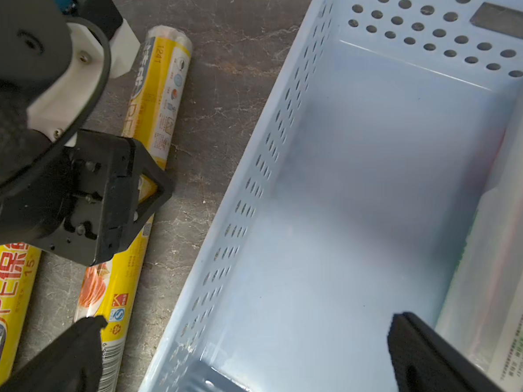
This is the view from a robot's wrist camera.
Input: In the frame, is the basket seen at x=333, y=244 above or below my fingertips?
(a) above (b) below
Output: (a)
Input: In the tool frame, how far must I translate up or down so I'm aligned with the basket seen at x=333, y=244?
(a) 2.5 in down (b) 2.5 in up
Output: (a)
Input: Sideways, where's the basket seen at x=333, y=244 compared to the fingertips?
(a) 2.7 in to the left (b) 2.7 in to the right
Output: (b)
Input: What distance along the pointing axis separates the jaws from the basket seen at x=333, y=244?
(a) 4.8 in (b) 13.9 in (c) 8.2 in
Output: (a)
